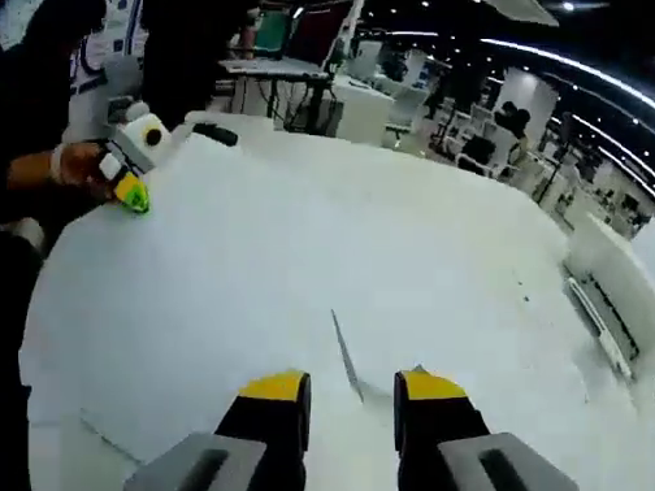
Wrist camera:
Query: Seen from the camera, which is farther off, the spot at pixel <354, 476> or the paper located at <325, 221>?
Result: That's the paper located at <325, 221>.
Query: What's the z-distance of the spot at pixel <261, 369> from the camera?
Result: 18.6 centimetres or so.
